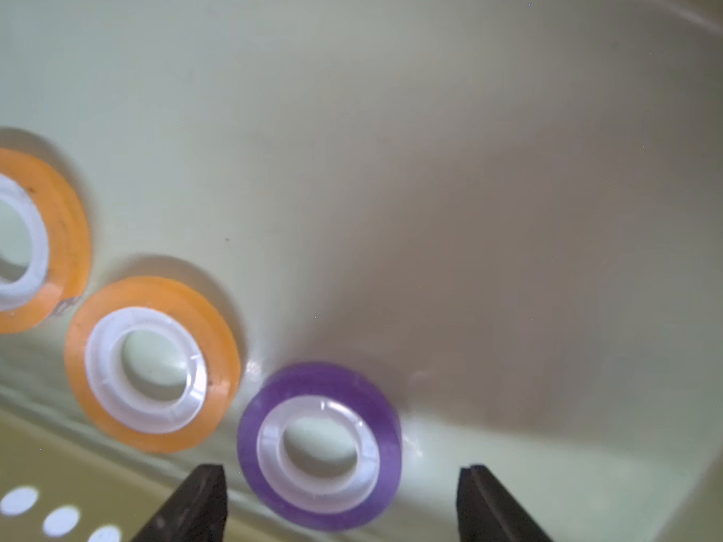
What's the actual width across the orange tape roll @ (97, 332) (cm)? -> 5.7 cm
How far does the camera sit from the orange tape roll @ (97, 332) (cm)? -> 11.5 cm
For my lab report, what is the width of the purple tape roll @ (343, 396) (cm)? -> 5.4 cm
